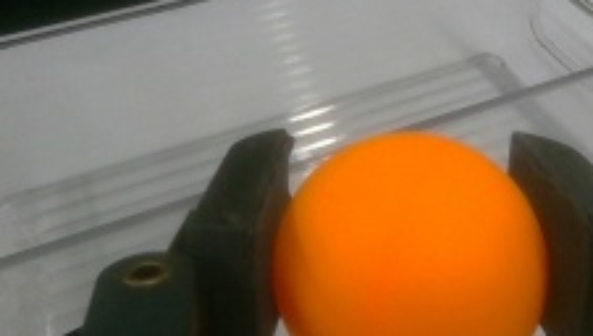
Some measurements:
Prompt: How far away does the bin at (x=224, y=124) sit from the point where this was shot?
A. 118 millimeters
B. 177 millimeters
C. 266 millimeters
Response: C

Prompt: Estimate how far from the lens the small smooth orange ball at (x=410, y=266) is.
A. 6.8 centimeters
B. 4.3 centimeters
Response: A

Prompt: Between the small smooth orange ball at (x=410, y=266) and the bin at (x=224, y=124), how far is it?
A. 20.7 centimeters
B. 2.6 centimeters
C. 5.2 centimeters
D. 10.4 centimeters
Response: A

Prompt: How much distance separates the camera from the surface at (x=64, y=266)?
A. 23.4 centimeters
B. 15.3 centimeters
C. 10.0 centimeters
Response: B

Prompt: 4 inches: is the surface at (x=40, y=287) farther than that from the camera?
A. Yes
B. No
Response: A

